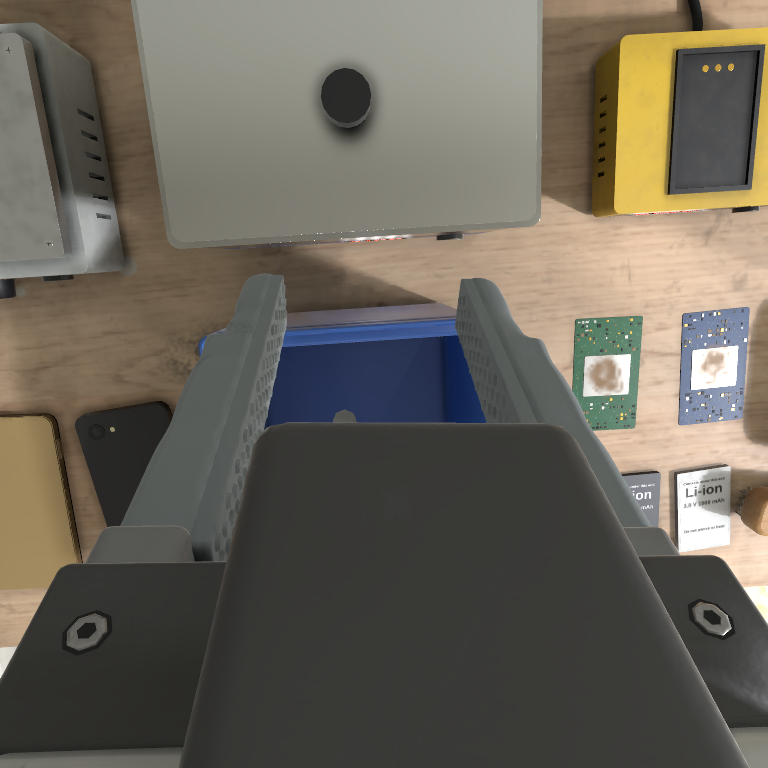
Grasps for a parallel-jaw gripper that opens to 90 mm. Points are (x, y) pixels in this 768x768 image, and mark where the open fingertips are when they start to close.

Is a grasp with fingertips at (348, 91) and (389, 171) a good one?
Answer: No

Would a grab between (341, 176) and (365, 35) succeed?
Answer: Yes

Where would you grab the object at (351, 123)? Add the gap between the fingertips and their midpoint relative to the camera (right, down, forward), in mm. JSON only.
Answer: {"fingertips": [[299, 110], [394, 102]], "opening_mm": 44, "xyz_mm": [-17, -128, 246]}

